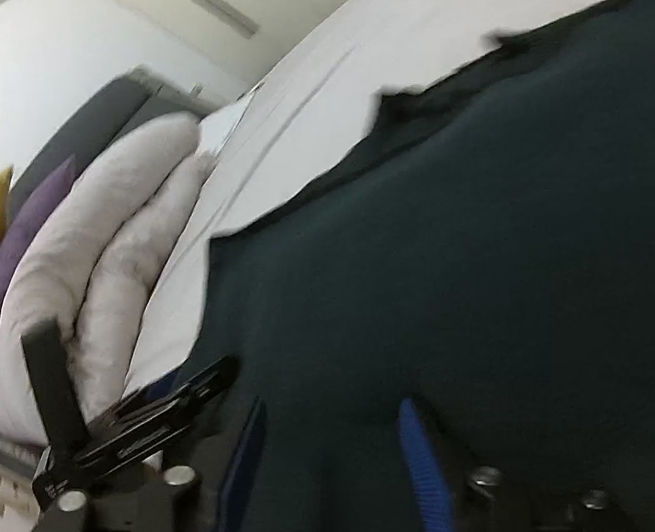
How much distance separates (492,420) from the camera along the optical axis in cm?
10.1

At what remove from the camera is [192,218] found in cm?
84.4

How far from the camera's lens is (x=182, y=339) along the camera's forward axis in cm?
42.0

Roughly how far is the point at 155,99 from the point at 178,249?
155.0cm

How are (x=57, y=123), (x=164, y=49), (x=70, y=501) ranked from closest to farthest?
(x=70, y=501), (x=57, y=123), (x=164, y=49)

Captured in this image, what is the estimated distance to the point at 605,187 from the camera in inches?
4.00

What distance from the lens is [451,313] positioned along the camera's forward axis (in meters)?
0.129

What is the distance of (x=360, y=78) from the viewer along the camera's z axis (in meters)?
0.421

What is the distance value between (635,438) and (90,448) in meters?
0.259

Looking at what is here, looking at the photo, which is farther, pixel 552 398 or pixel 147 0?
pixel 147 0

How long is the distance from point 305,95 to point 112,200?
0.484 m

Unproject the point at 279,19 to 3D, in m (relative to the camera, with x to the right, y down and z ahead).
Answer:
(-0.312, -1.655, 2.166)

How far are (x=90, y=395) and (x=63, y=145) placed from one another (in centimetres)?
143.6

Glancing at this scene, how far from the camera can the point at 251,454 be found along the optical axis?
91 mm

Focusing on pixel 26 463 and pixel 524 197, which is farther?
pixel 26 463

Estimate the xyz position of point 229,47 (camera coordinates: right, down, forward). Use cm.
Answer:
(-69.5, -158.8, 237.9)

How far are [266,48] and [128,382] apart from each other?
97.97 inches

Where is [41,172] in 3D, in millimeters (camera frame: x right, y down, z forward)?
(-1248, -442, 1310)

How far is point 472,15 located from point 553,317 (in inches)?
12.46

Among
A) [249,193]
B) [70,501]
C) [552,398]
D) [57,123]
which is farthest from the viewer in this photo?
[57,123]

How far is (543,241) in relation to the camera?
0.112m

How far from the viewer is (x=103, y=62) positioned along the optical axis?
193.1 centimetres
